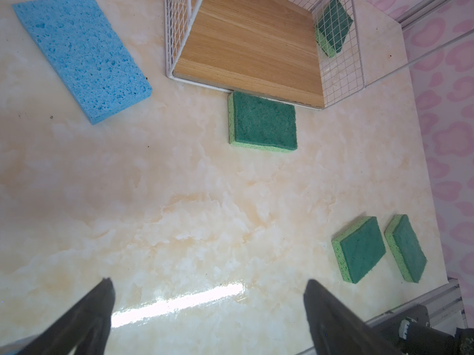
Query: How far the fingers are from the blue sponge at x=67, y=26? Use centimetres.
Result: Something like 26.8 cm.
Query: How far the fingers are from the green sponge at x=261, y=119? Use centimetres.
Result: Something like 24.7 cm.
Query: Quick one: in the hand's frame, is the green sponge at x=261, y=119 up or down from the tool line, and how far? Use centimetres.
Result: The gripper should go 2.7 cm up.
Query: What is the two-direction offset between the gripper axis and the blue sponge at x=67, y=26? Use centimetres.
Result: Go 14.6 cm left and 12.5 cm up.
